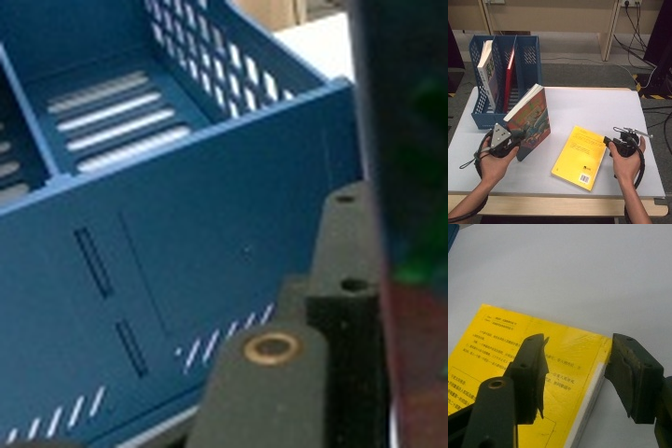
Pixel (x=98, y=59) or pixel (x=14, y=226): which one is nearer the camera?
pixel (x=14, y=226)
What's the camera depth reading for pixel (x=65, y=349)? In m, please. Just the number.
0.213
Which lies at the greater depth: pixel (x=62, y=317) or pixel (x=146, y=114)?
pixel (x=146, y=114)
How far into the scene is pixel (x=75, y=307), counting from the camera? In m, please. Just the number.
0.206
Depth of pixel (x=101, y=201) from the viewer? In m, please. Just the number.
0.191
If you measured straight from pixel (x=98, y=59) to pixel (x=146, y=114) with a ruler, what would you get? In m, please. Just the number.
0.066
